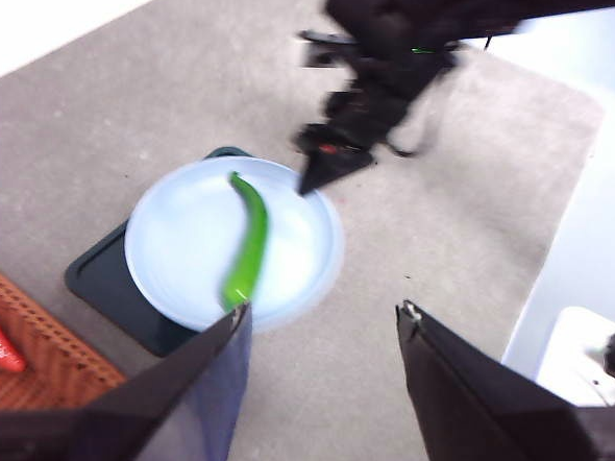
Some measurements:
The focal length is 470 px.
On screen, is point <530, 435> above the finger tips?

no

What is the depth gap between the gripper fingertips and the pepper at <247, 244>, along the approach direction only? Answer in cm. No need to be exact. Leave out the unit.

32

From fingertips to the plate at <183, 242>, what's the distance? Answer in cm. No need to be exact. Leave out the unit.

36

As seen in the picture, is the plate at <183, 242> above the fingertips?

yes

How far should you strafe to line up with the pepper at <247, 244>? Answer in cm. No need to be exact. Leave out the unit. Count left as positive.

8

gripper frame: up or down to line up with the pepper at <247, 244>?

down

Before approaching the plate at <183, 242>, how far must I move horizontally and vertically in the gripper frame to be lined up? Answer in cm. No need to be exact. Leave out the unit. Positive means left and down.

(14, 11)

